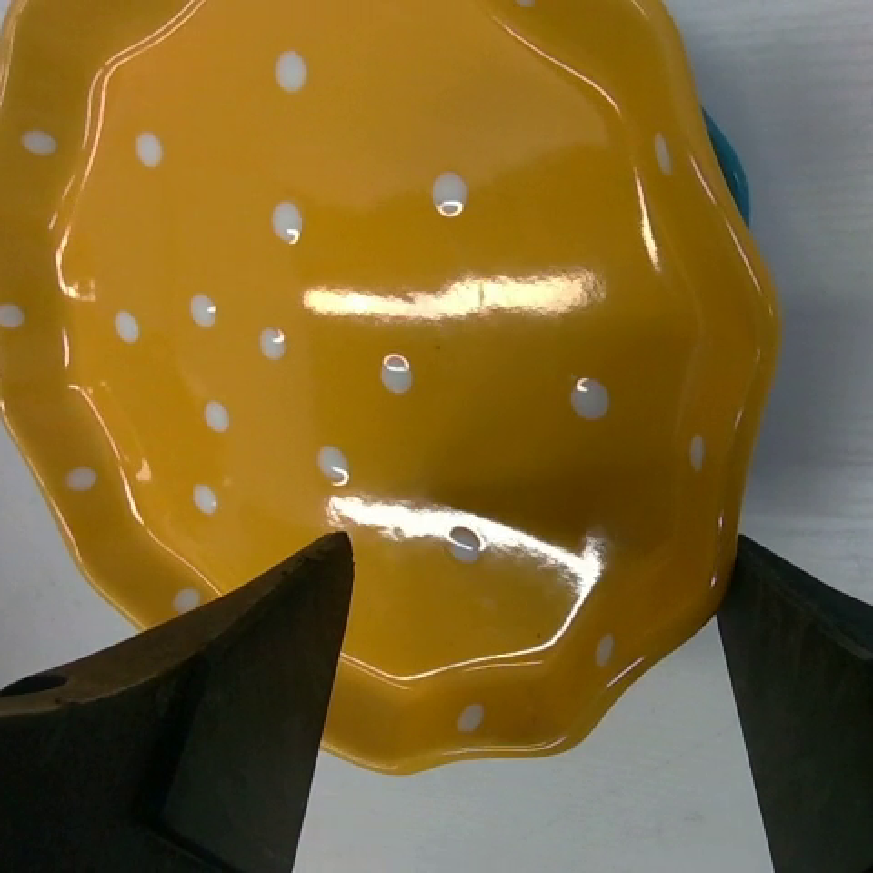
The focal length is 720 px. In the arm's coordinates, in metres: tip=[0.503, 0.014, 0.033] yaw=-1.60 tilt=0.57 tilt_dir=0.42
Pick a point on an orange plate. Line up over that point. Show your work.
Orange plate: at (384, 328)
Spot straight below the gripper: (547, 520)
Error right in the image ≈ -0.040 m
Error up in the image ≈ 0.042 m
Image right, in the arm's axes = (cos(yaw), sin(yaw)) = (cos(-1.60), sin(-1.60)) = (-0.029, -1.000)
Image up, in the arm's axes = (-sin(yaw), cos(yaw)) = (1.000, -0.029)
Move = error right × image right + error up × image up = -0.040 × (-0.029, -1.000) + 0.042 × (1.000, -0.029) = (0.043, 0.039) m
New position = tip + move = (0.503, 0.014) + (0.043, 0.039) = (0.546, 0.053) m
Distance to move = √(0.043² + 0.039²) = 0.058 m
Lined up to begin with (within 0.02 m)? 0.058 ≥ 0.02, so no
